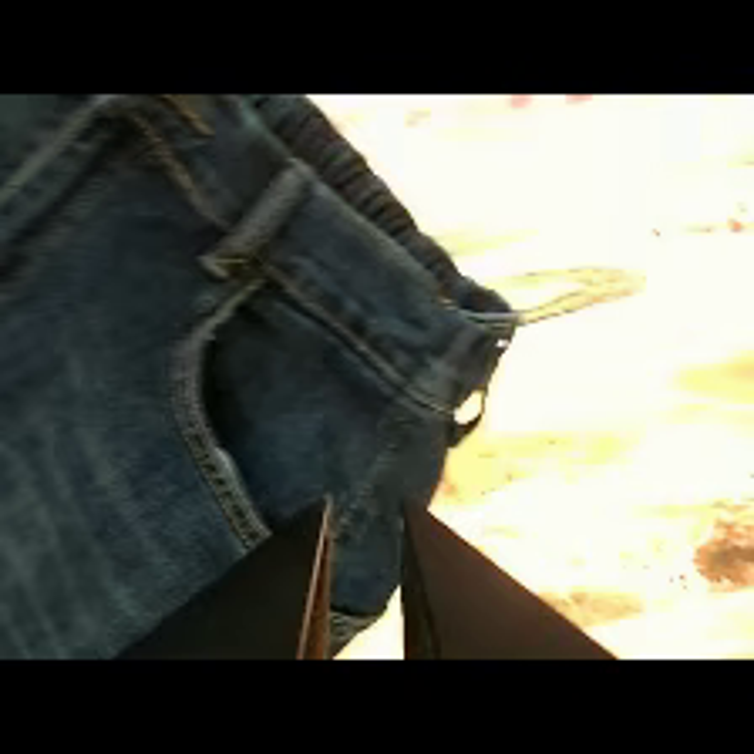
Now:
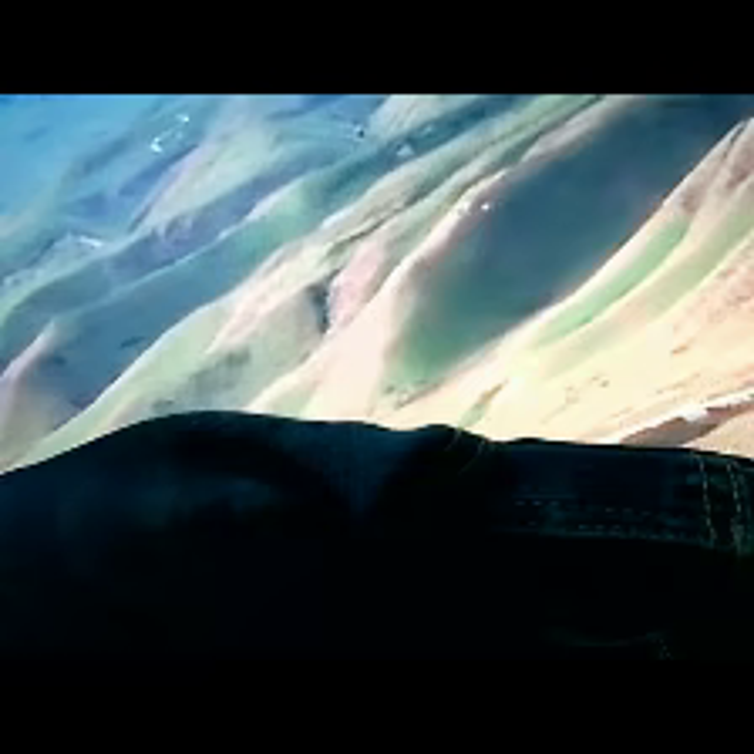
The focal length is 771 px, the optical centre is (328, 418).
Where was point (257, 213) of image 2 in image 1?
out of view
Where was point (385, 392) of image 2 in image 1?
out of view
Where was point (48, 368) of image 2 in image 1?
out of view
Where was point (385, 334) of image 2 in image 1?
out of view
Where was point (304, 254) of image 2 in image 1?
out of view
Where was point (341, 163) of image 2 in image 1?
out of view
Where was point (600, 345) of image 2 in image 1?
out of view
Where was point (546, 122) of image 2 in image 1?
out of view
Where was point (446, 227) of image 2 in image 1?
out of view
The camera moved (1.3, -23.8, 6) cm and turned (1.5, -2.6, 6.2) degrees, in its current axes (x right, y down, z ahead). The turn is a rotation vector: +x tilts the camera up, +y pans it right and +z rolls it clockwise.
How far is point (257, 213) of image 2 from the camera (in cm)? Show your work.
Same point in image 1: out of view, so can't triangulate
Depth by eye ≈ 30.2 cm
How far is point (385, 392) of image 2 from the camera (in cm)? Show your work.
Same point in image 1: out of view, so can't triangulate
Depth by eye ≈ 28.8 cm
